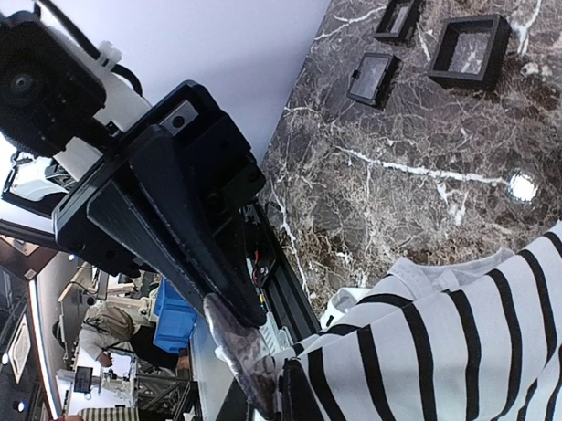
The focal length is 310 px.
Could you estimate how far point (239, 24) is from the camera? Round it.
~22 in

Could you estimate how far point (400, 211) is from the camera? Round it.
~11 in

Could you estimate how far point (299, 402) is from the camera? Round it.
~3 in

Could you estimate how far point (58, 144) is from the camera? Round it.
~4 in

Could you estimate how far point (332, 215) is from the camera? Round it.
~15 in

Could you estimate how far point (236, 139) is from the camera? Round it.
~6 in

